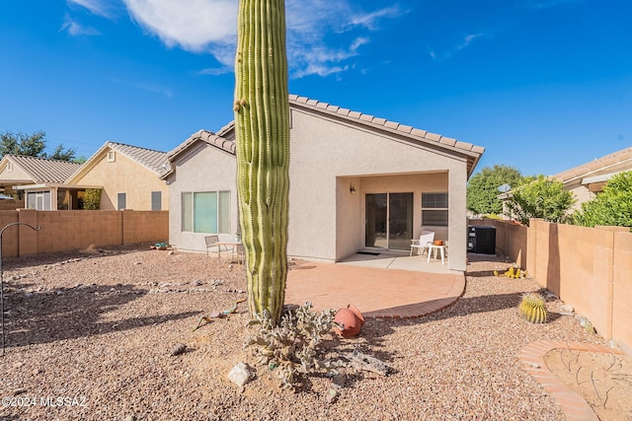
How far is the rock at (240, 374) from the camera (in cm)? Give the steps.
Edge pixels: (247, 364), (233, 383)
Physical size ~ 28.4 cm
Size in the image = sqrt((247 - 233)**2 + (383 - 364)**2) = 24 px
Focal length ~ 270 px
Depth = focal length * physical size / size in the image = 270 * 28.4 / 24 = 319.5 cm
